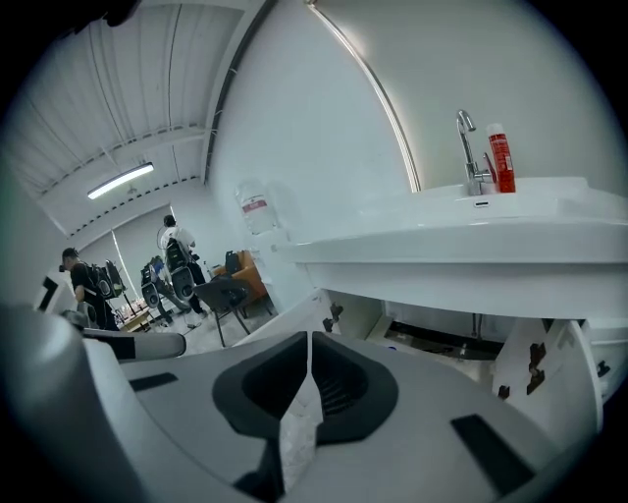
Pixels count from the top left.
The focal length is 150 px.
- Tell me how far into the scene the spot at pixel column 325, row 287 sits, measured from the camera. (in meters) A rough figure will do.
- 0.40 meters
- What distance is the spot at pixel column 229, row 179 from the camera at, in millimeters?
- 1951 millimeters
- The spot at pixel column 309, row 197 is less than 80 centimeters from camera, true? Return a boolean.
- false
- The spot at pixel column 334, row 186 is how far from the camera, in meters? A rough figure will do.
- 0.83 meters
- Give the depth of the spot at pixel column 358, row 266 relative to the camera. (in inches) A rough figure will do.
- 11 inches
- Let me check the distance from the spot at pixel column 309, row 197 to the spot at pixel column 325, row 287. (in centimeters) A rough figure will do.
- 78 centimeters
